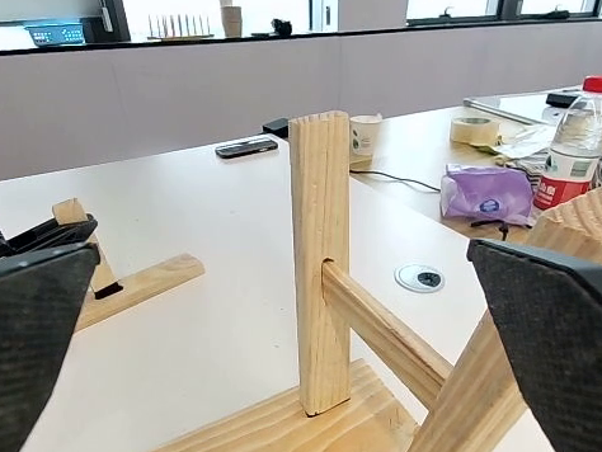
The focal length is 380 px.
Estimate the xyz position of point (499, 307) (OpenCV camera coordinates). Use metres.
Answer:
(0.044, 0.018, 0.087)

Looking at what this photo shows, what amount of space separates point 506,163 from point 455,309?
19.64 inches

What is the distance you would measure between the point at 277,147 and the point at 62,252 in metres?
0.952

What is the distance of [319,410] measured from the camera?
0.937 ft

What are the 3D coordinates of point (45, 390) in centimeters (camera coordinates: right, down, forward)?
(-4.9, 3.1, 7.0)

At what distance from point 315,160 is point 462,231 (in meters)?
0.440

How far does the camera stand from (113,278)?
0.479 m

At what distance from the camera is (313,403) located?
0.281 meters

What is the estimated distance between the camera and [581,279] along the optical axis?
66 mm

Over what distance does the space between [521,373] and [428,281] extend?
1.322 feet

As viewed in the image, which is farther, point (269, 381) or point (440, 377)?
point (269, 381)

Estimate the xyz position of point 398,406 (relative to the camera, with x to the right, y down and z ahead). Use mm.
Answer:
(73, 136, 291)

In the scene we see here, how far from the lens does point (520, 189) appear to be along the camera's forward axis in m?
0.596

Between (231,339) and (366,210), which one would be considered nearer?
(231,339)

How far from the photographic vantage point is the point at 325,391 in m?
0.282

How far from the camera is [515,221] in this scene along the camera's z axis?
23.44 inches

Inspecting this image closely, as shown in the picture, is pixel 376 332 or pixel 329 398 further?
pixel 329 398

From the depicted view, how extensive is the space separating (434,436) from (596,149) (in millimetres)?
551

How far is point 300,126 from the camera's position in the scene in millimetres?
222

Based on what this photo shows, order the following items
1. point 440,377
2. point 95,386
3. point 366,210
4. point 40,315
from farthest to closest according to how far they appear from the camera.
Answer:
point 366,210 → point 95,386 → point 440,377 → point 40,315

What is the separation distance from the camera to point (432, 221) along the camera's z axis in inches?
23.45

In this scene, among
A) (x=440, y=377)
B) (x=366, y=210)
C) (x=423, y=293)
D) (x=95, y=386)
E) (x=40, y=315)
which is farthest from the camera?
(x=366, y=210)
